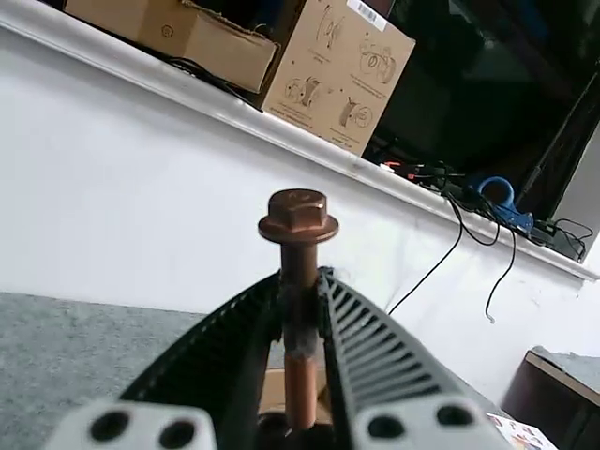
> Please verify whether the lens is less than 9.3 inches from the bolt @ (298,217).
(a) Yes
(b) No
(a) Yes
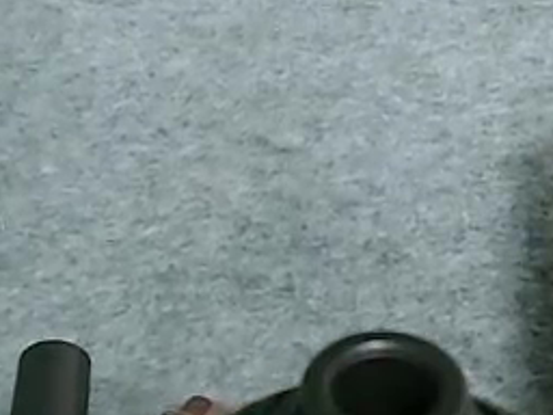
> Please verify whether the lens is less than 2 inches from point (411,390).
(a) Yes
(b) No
(b) No
